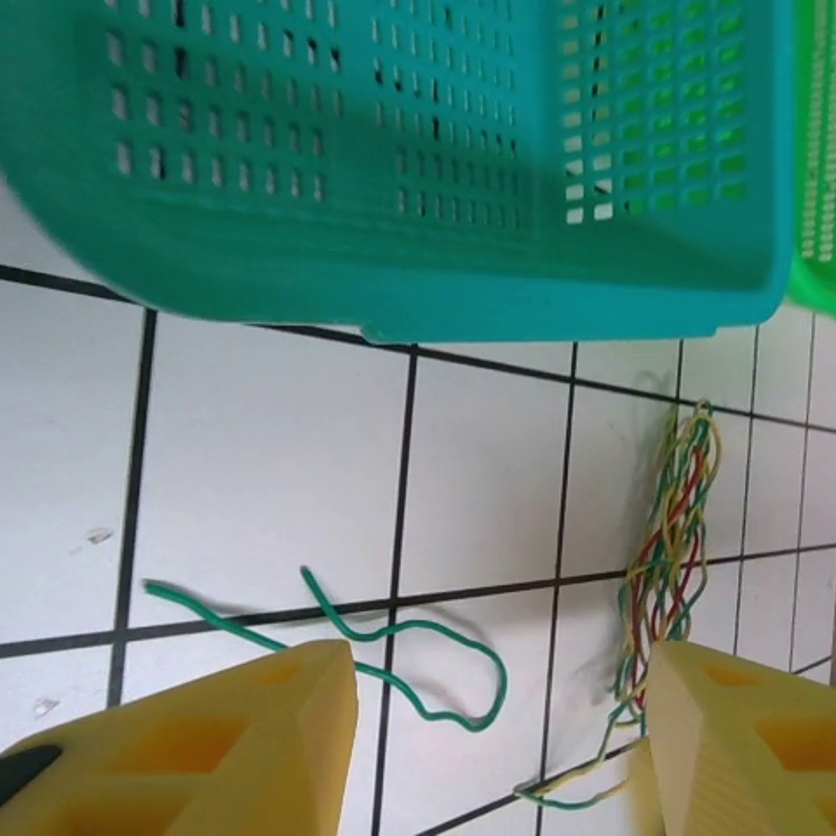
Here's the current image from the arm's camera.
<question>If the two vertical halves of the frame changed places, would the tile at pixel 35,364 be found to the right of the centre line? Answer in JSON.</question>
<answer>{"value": "yes"}</answer>
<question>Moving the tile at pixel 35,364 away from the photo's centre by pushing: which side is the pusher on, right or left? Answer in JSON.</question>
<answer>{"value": "right"}</answer>
